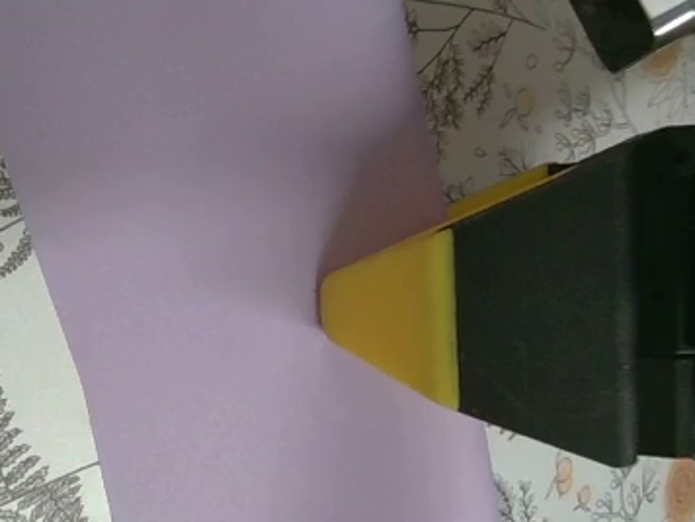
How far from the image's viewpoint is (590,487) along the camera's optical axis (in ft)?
0.974

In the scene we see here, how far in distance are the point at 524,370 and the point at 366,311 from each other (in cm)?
3.5

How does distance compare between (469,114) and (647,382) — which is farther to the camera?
(469,114)

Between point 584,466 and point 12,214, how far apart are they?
233 mm

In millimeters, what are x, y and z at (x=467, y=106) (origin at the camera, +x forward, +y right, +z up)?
(232, 36, 46)

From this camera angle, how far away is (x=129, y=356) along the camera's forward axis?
0.159 metres

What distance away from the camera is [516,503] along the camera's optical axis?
263 mm

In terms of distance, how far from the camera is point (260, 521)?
0.185 meters

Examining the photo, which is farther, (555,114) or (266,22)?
(555,114)

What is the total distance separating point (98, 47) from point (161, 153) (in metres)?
0.025

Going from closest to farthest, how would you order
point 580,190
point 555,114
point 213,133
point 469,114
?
point 580,190 → point 213,133 → point 469,114 → point 555,114

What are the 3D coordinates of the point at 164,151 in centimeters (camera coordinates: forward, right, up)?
(16.2, -3.9, 2.3)

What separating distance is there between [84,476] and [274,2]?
0.375ft

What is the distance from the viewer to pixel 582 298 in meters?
0.149

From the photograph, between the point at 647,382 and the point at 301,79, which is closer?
the point at 647,382

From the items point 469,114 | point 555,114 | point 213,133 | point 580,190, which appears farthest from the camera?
point 555,114

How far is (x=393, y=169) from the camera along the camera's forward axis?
0.193 m

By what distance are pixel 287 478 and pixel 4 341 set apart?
0.261 feet

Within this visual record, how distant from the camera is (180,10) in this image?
0.163 m

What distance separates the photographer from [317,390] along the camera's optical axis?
190mm

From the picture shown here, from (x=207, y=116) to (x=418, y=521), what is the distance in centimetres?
12.4

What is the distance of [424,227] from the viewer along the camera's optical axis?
0.635ft

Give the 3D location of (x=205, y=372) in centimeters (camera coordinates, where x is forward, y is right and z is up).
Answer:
(17.2, -3.2, -2.5)
